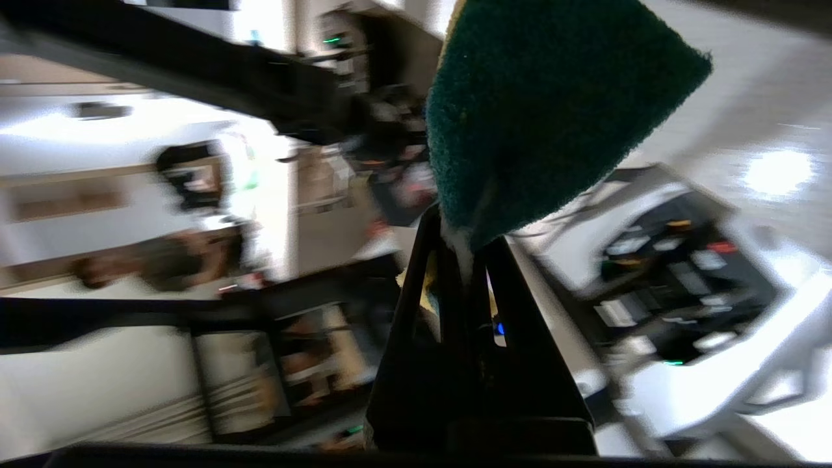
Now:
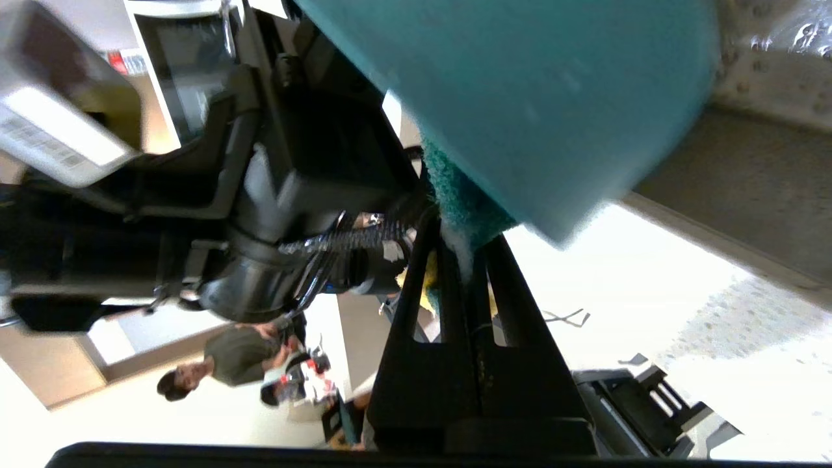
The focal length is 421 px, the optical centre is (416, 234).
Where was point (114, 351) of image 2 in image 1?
[23, 251]
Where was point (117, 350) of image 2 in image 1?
[28, 250]
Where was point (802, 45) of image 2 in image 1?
out of view
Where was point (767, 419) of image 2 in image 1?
[772, 187]
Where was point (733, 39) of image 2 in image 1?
out of view
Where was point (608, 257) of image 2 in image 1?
hidden
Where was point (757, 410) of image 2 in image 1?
[765, 181]
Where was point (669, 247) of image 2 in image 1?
[716, 30]
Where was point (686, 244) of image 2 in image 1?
[735, 20]
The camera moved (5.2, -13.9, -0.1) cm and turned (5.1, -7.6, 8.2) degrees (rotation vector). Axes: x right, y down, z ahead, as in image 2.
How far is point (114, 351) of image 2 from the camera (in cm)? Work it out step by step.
In image 1: (23, 251)
Lens distortion: small
With the camera's turn undone = (23, 251) rotated by (-5.1, 7.6, -8.2) degrees = (120, 332)
Parallax in y = 332 - 351 = -19 px
Pixels from centre = 332 - 234 = 98 px
Depth = (focal length * move down - pixels from centre * move ahead) / parallax = (421 * (-13.9) - 98 * (-0.1)) / (-19) = (-5851.9 - (-9.8)) / (-19) = -5842.1 / (-19) = 307.5 cm
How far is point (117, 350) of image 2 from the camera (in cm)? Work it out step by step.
In image 1: (28, 250)
Lens distortion: small
With the camera's turn undone = (28, 250) rotated by (-5.1, 7.6, -8.2) degrees = (124, 331)
Parallax in y = 331 - 350 = -19 px
Pixels from centre = 331 - 234 = 97 px
Depth = (focal length * move down - pixels from centre * move ahead) / parallax = (421 * (-13.9) - 97 * (-0.1)) / (-19) = (-5851.9 - (-9.7)) / (-19) = -5842.2 / (-19) = 307.5 cm
